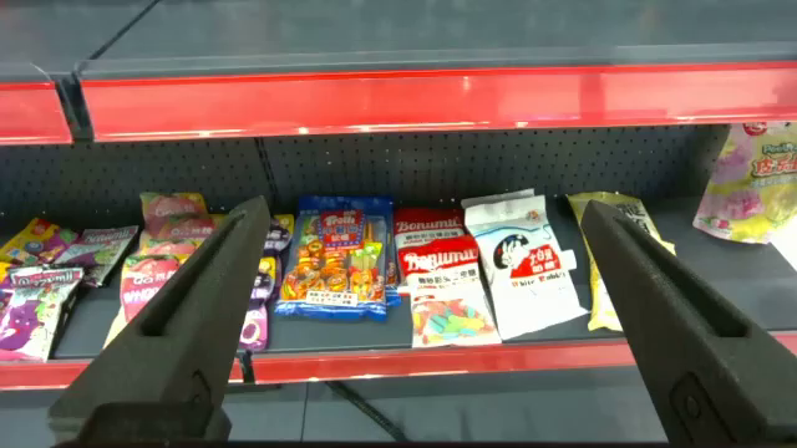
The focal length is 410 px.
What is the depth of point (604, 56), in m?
0.272
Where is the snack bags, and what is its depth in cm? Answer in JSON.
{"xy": [336, 255], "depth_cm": 64.9}
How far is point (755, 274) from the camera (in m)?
0.666
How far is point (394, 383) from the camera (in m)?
0.936
